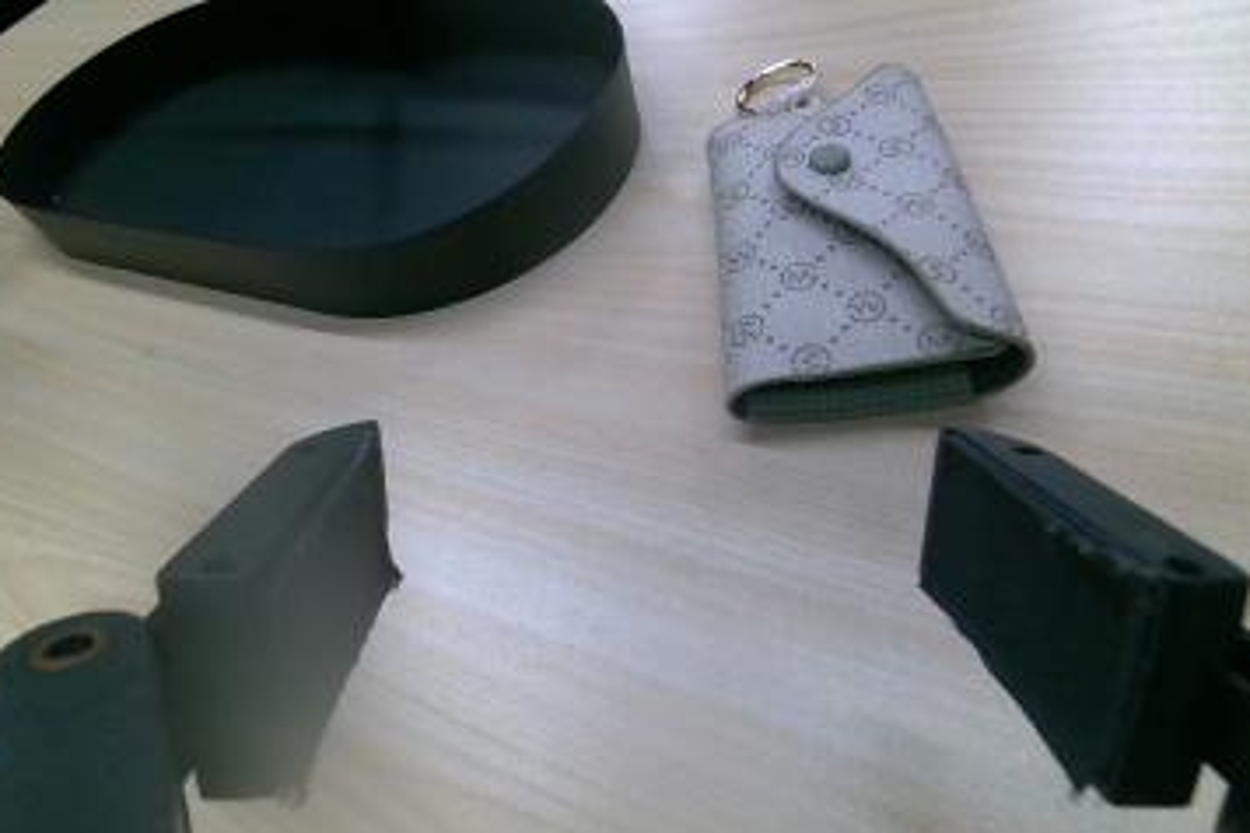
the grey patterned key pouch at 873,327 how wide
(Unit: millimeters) 62 millimeters
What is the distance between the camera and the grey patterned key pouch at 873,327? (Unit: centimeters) 16.9 centimeters
